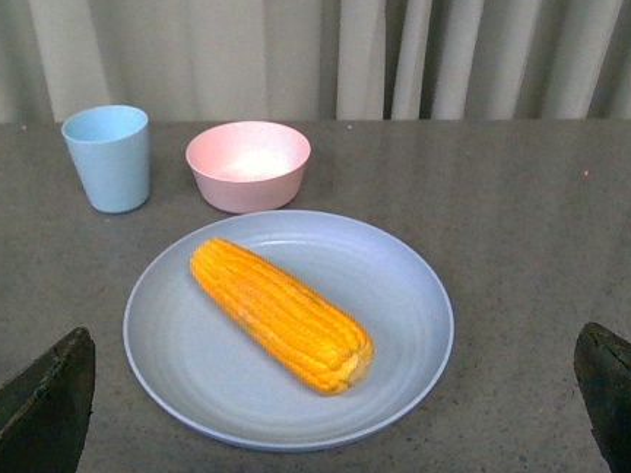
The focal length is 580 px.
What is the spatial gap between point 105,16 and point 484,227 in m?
0.458

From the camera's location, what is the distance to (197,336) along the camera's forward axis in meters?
0.403

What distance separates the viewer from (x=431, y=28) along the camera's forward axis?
66.8 cm

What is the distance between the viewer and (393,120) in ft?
2.336

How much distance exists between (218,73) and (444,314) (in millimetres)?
416

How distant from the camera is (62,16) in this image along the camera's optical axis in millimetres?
605

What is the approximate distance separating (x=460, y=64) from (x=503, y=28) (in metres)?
0.064

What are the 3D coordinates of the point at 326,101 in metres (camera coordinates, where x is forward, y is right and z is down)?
(0.729, 0.013, -0.171)

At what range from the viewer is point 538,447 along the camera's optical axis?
13.82 inches

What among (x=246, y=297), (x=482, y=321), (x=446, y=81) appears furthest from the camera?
(x=446, y=81)

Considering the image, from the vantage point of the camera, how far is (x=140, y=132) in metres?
0.501

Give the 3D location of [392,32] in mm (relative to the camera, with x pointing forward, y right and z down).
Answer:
(662, 88, -234)

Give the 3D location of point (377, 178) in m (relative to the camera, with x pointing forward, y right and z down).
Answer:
(0.598, 0.063, -0.059)

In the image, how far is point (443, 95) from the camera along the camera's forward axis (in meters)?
0.705

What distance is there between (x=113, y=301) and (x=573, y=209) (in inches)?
16.62

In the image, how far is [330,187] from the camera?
1.902 feet

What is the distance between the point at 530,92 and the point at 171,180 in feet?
1.530

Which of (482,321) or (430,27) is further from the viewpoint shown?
(430,27)

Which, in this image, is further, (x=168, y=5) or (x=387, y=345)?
(x=168, y=5)

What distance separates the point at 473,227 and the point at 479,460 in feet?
0.782

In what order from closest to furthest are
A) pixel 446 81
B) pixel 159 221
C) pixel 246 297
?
pixel 246 297 → pixel 159 221 → pixel 446 81

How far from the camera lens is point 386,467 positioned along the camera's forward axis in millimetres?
336
